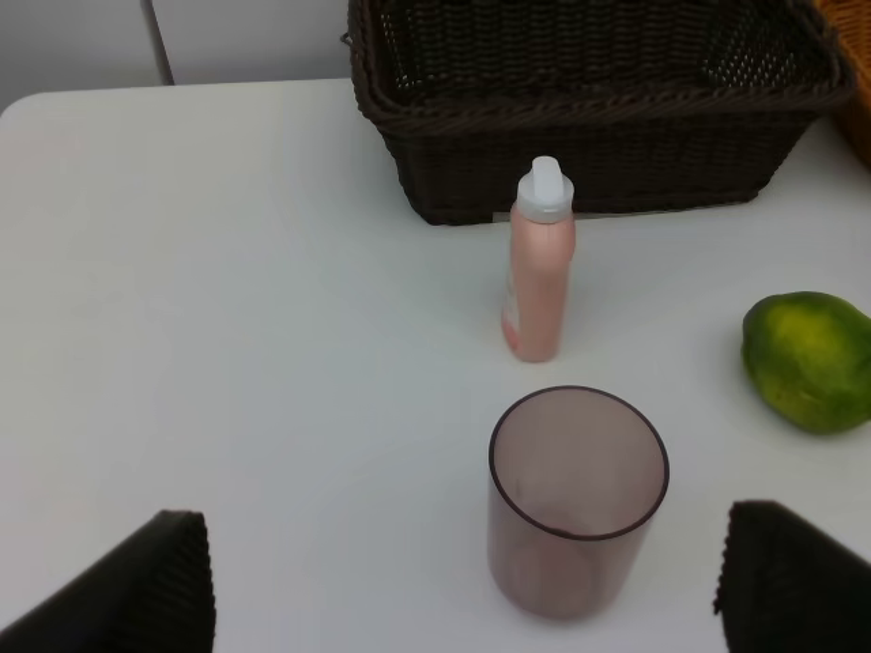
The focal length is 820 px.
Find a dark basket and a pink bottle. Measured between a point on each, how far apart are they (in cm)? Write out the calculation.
Dark basket: pixel (670, 105), depth ≈ 46.5 cm
Pink bottle: pixel (542, 221), depth ≈ 40.8 cm
Difference in the image plane ≈ 10.6 cm
Depth difference = 46.5 - 40.8 = 5.7 cm
Distance = √(difference in the image plane² + depth difference²) = √(10.6² + 5.7²) = 12.0 cm
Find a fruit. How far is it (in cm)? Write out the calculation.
Location: (806, 353)
Edges: (806, 293), (806, 429)
Apparent span = 429 - 293 = 136 px
Physical span ≈ 7.1 cm
Depth = focal length · physical span / apparent span = 820 · 7.1 / 136 = 42.8 cm
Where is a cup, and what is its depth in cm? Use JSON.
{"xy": [579, 461], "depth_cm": 37.0}
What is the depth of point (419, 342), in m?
0.48
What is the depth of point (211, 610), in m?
0.12
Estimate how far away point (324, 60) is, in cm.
67.2
